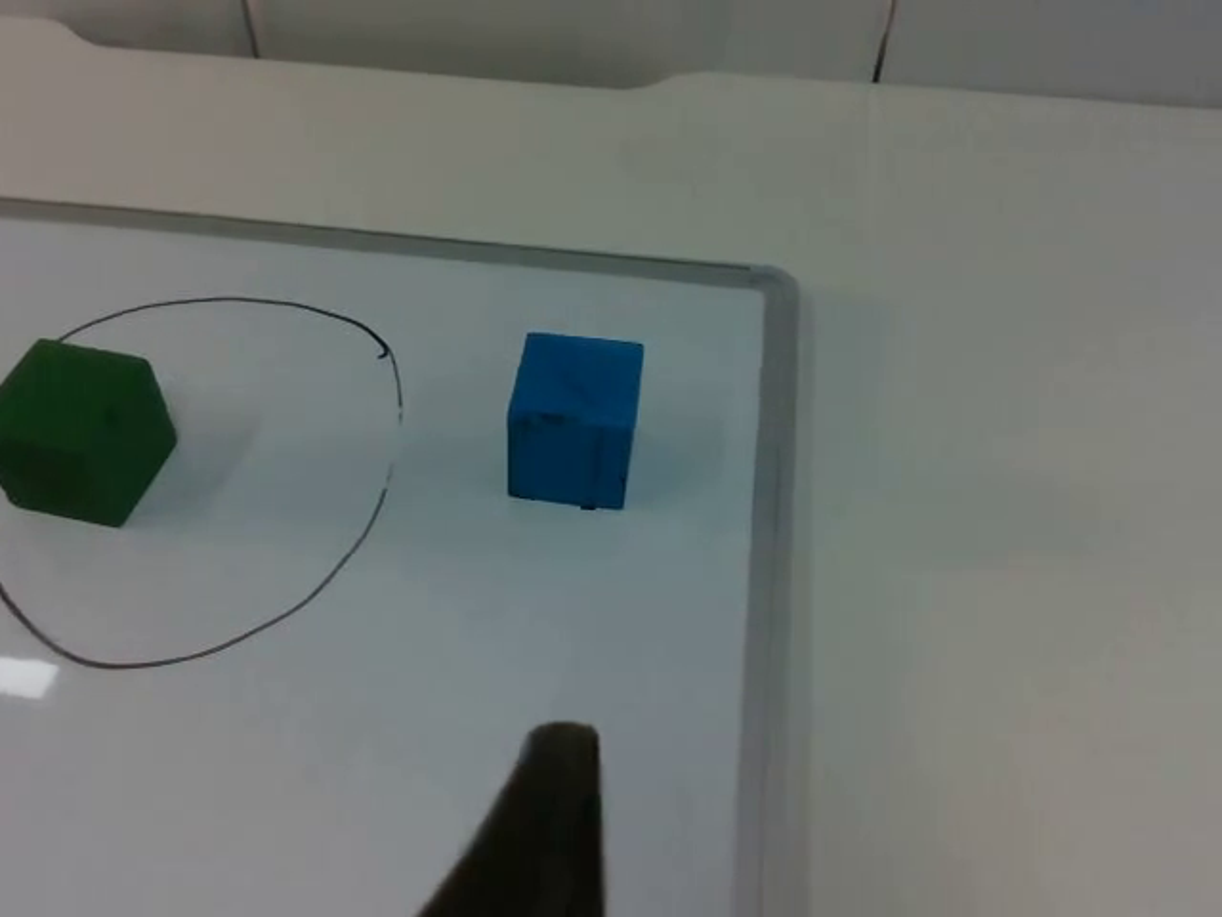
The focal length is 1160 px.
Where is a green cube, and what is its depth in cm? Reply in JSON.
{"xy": [83, 430], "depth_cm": 44.1}
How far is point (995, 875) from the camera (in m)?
0.392
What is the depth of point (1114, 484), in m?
0.511
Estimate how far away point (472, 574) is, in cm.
46.4
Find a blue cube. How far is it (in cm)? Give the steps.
Pixel: (575, 419)
Endpoints: (562, 502), (581, 337)
Span in pixels = √((581 - 562)² + (502 - 337)²) = 166 px
Actual span ≈ 6.9 cm
Distance from the camera = focal length · actual span / span in pixels = 1160 · 6.9 / 166 = 48.2 cm
